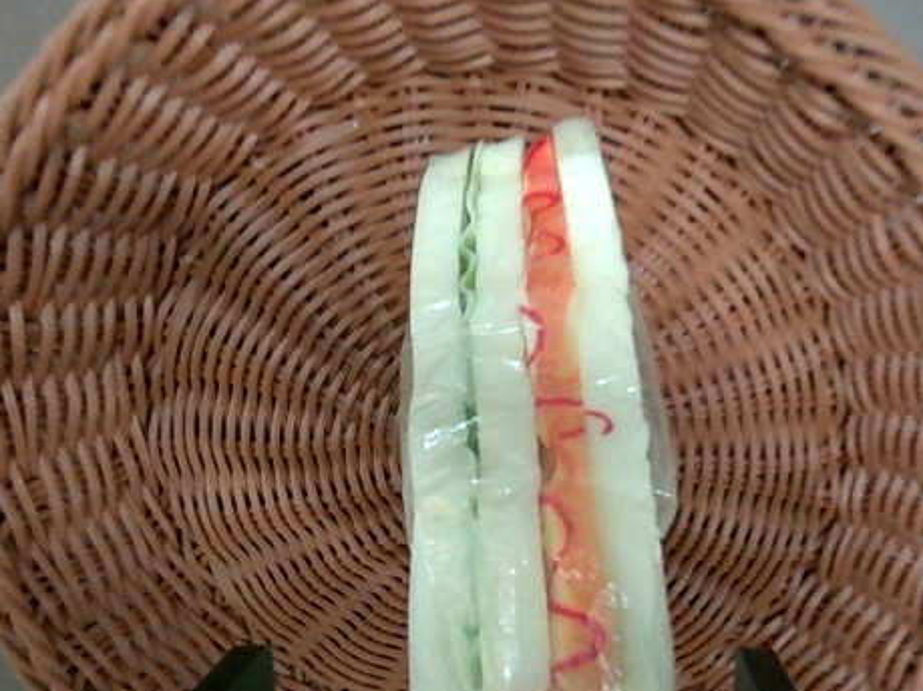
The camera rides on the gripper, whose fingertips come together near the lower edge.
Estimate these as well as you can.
The side offset from the fingertips to the basket at pixel (167, 314) works out to 11.1 cm to the left.
Along the gripper's pointing direction, the basket at pixel (167, 314) lies ahead of the fingertips by 9.0 cm.
Measured in the wrist cam image, the basket at pixel (167, 314)'s vertical distance from the end effector's aim line is 6.8 cm up.
